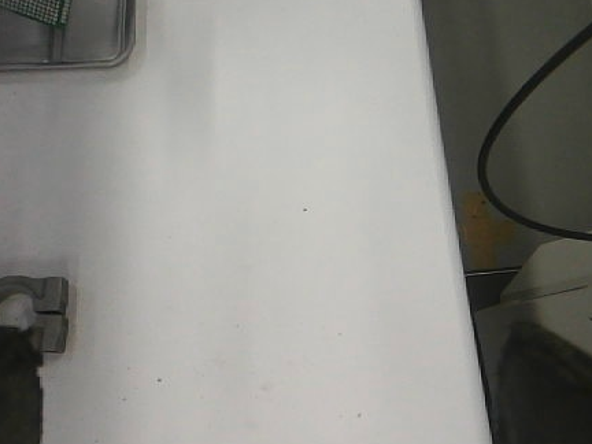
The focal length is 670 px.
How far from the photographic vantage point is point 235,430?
0.340 metres

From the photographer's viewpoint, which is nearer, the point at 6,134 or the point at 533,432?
the point at 533,432

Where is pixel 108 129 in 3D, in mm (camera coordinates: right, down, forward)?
(-111, -55, 394)

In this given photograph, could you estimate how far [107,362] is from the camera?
0.349 m

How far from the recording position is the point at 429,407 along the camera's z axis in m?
0.346

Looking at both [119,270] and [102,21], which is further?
[102,21]

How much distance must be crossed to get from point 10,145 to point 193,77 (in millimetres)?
116

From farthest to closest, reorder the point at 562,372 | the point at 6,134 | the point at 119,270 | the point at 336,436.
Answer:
the point at 6,134 > the point at 119,270 > the point at 336,436 > the point at 562,372

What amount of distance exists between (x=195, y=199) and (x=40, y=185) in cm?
9.0

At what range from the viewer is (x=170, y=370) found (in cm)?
34.8

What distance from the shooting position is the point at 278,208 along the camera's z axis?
0.380 m

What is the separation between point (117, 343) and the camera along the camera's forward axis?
0.352 m

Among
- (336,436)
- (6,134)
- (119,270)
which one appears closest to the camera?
(336,436)

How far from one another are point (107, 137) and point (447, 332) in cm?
22.1

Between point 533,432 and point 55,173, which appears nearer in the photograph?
point 533,432

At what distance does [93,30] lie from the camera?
1.353 feet

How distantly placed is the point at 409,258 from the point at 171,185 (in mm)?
140

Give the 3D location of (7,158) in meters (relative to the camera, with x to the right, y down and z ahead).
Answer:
(-0.168, -0.037, 0.385)

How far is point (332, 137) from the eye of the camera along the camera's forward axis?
1.296 ft

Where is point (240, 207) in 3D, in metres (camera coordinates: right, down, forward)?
(-0.032, -0.008, 0.380)

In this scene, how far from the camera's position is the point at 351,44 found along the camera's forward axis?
0.417 metres

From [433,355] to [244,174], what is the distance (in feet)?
0.470

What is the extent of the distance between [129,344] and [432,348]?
0.159 metres
